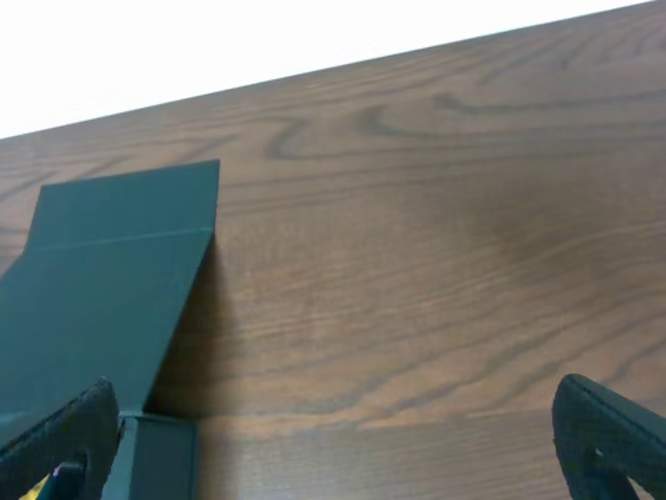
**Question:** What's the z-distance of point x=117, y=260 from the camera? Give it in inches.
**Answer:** About 16 in

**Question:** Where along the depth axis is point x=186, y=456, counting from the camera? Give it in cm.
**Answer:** About 32 cm

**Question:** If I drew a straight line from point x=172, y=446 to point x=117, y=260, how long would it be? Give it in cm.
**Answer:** About 18 cm

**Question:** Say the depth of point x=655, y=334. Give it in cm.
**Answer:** About 31 cm

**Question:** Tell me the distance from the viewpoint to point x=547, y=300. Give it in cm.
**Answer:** About 33 cm

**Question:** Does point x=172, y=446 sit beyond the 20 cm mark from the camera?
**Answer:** Yes

